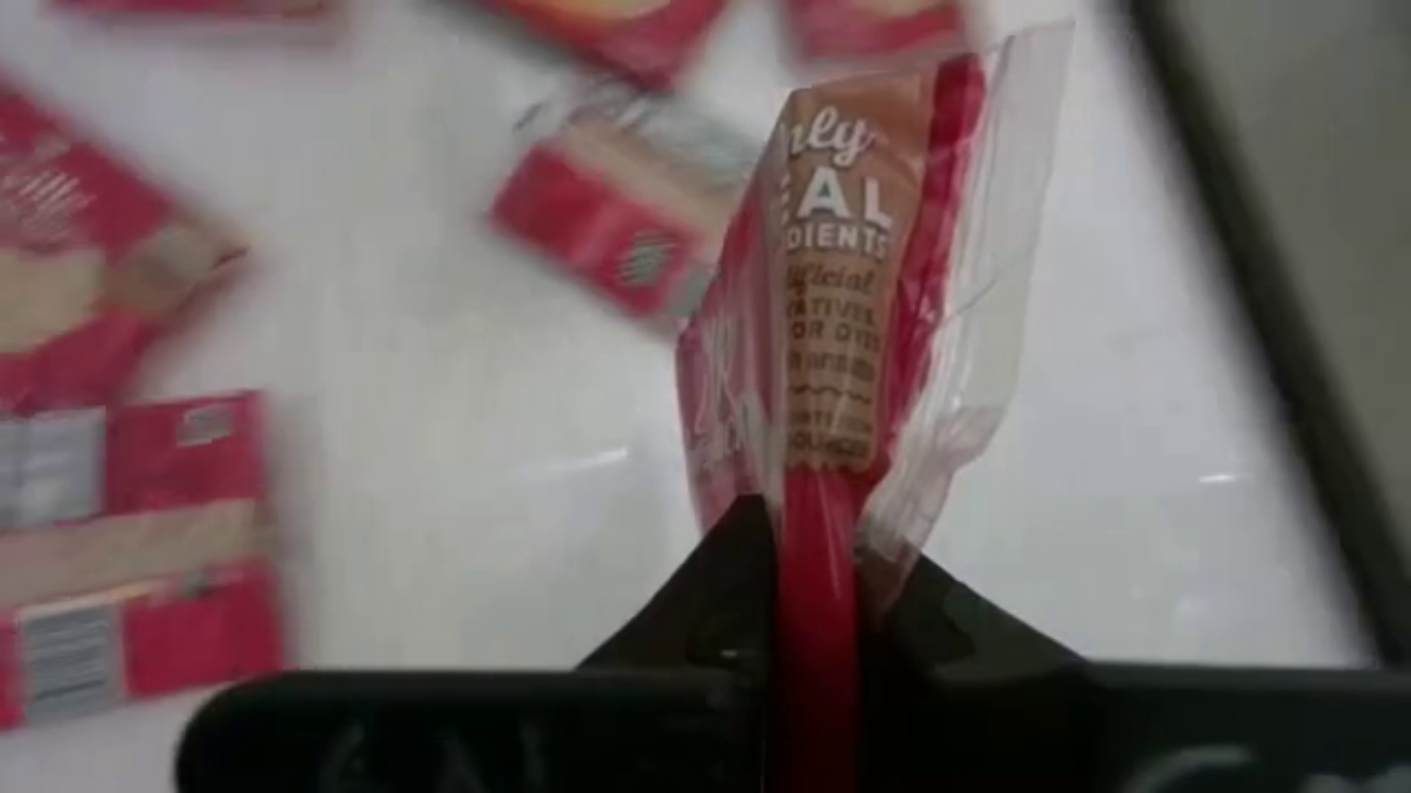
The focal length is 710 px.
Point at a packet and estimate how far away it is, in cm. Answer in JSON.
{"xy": [139, 591], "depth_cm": 23.3}
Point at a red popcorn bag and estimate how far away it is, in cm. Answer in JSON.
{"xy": [111, 254], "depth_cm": 25.8}
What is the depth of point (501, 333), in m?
0.293
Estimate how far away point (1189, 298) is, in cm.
36.4
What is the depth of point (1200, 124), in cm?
37.5
